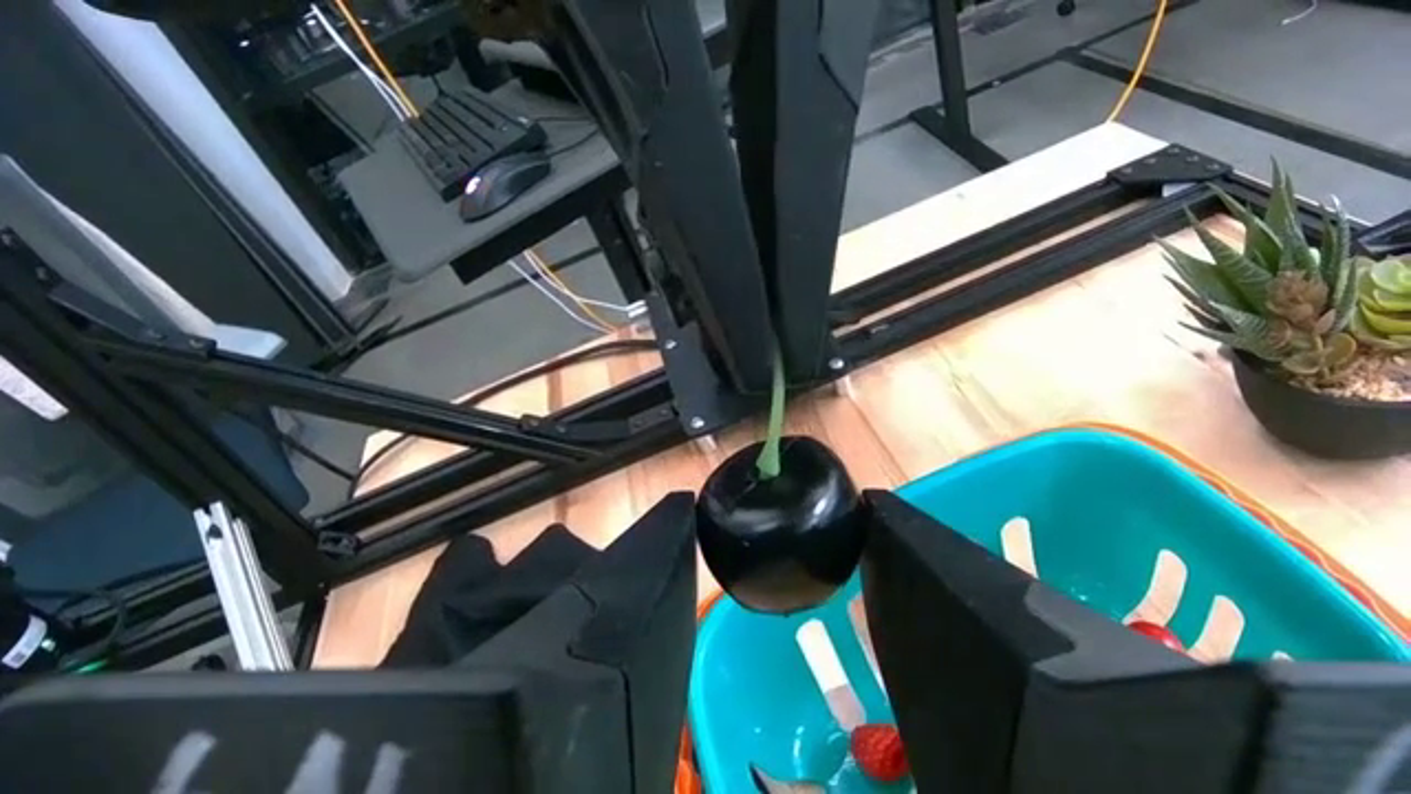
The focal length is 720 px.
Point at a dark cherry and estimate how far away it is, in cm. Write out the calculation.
Pixel: (781, 526)
Edge pixels: (740, 451), (822, 600)
Size in the image = sqrt((822 - 740)^2 + (600 - 451)^2) = 170 px
Real size: about 2.4 cm
Depth = focal length * real size / size in the image = 720 * 2.4 / 170 = 10.2 cm
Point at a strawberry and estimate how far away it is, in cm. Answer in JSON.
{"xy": [878, 753], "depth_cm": 31.0}
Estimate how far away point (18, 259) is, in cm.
35.7
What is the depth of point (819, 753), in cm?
32.7
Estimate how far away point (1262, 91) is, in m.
2.223
